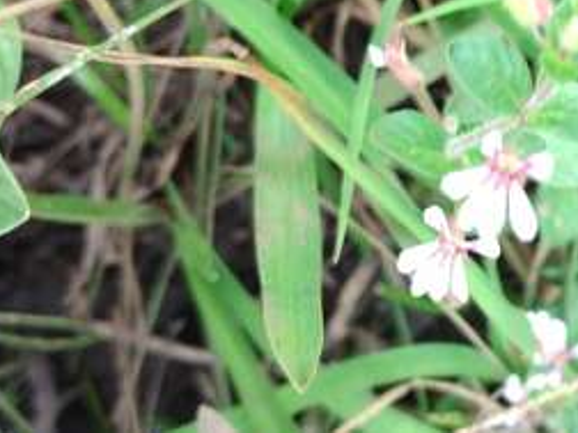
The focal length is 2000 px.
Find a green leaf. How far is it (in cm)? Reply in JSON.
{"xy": [287, 241], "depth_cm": 26.0}
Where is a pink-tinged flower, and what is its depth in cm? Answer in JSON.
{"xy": [498, 189], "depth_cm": 23.1}
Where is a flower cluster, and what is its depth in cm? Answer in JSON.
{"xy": [505, 152], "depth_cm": 23.2}
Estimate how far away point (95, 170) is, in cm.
29.2
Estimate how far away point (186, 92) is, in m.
0.291
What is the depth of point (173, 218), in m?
0.290
